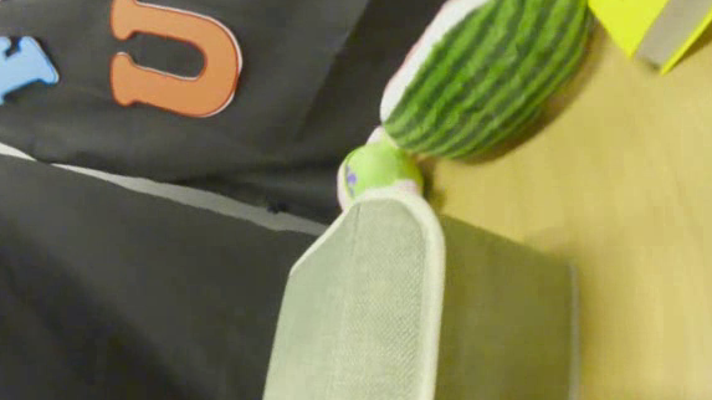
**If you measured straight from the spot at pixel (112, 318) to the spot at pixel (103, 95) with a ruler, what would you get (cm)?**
61.7 centimetres

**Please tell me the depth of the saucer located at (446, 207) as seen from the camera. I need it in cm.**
Saucer not visible

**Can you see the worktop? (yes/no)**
Yes

